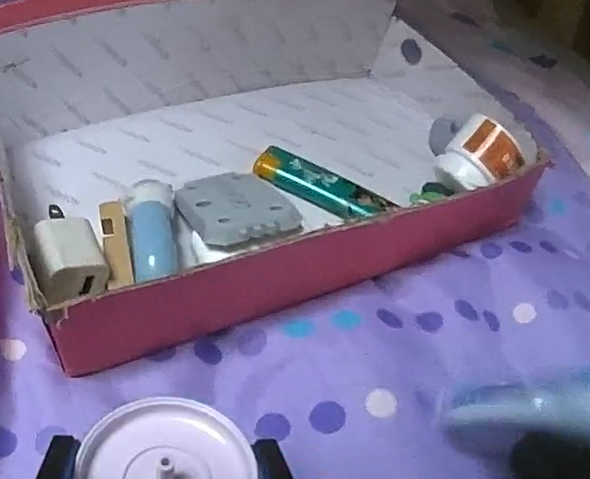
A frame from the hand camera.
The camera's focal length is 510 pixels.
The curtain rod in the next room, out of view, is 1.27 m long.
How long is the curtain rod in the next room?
The curtain rod is 1.27 m long.

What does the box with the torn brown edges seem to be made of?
Cardboard

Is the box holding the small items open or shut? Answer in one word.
Open

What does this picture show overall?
A pink-sided box holding a few small household items, including a white charger plug and a green cylinder, sits on a purple polka-dot cloth.

Depth of the battery seen at (320, 181) from the viewer, in cm?
26.3 cm

So how far away from us is the surface at (420, 57) in this picture, in cm?
34.1 cm

